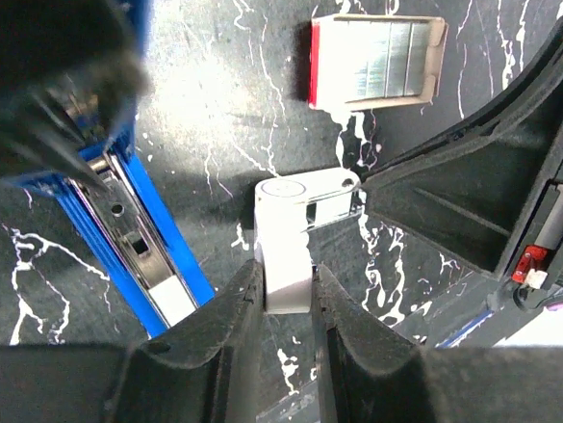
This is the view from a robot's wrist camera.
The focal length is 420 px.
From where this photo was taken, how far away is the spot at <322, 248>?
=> 23.9 centimeters
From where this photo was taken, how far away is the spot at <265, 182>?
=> 19.7 centimeters
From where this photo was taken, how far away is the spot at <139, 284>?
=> 15.6 centimeters
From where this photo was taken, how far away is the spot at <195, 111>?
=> 17.2 centimeters
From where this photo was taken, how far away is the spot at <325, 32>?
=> 17.3 centimeters
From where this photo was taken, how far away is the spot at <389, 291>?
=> 28.7 centimeters
